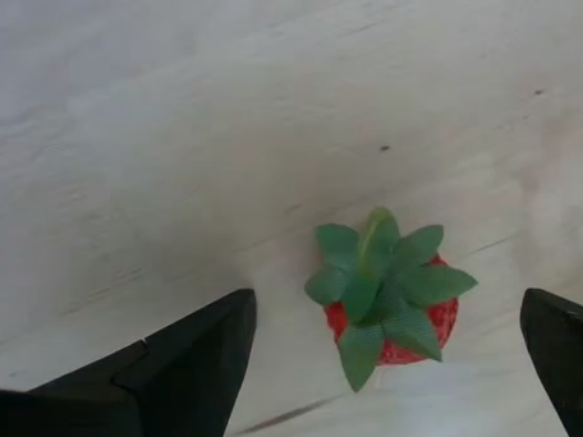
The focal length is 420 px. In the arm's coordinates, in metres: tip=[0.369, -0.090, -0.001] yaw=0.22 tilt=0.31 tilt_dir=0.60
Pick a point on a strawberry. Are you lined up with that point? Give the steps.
Strawberry: pixel (390, 297)
Where the gripper would land: (377, 305)
Gap right in the picture: about -0.002 m
Gap up in the picture: about 0.009 m
Picture right, in the arm's axes = (cos(yaw), sin(yaw)) = (cos(0.22), sin(0.22)) = (0.976, 0.218)
Picture up, in the arm's axes = (-sin(yaw), cos(yaw)) = (-0.218, 0.976)
Move = gap right * picture right + gap up * picture up = -0.002 * (0.976, 0.218) + 0.009 * (-0.218, 0.976) = (-0.004, 0.008) m
New position = tip + move = (0.369, -0.090) + (-0.004, 0.008) = (0.365, -0.082) m
Distance to move = sqrt((-0.004)^2 + 0.008^2) = 0.009 m
Lined up (within 0.02 m)? 0.009 < 0.02, so yes
